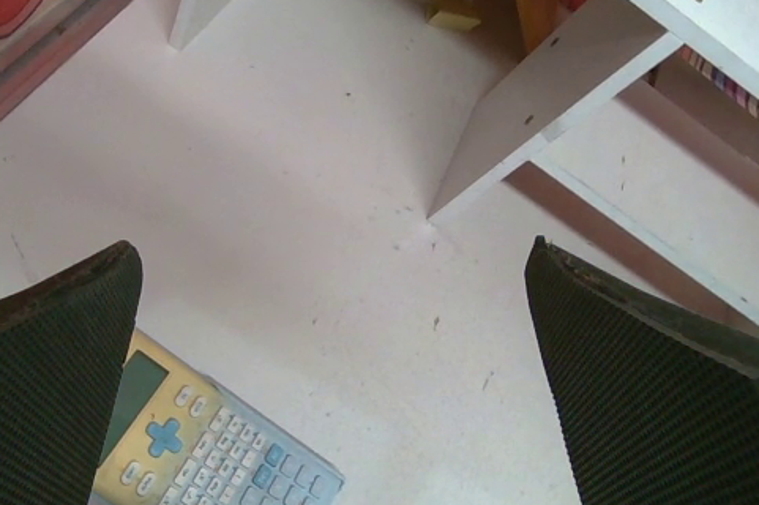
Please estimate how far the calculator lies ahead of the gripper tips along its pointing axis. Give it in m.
0.013 metres.
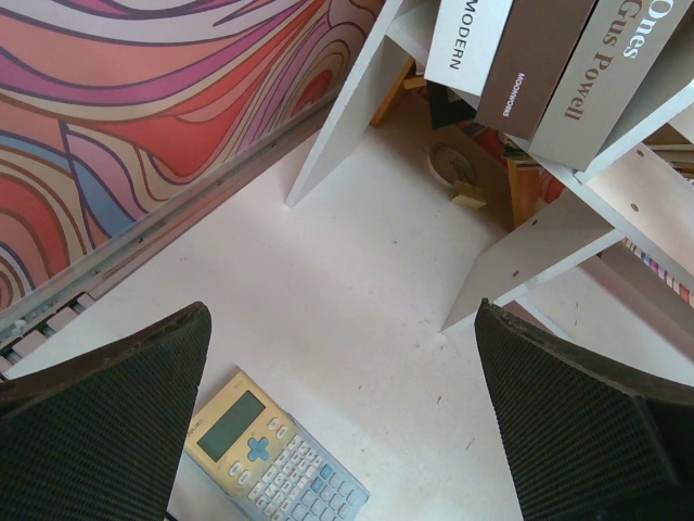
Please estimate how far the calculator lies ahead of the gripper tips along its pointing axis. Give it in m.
0.010 metres.
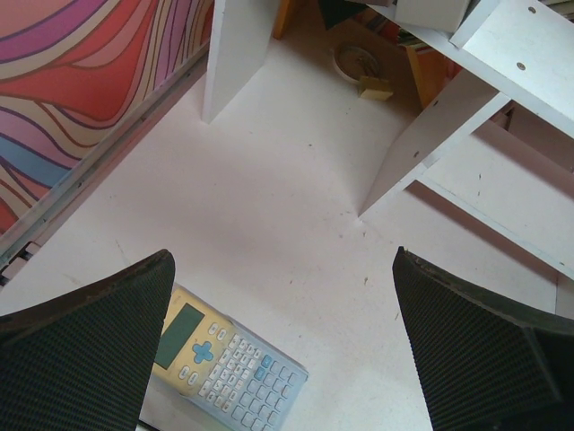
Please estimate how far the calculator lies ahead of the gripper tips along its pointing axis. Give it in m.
0.024 metres.
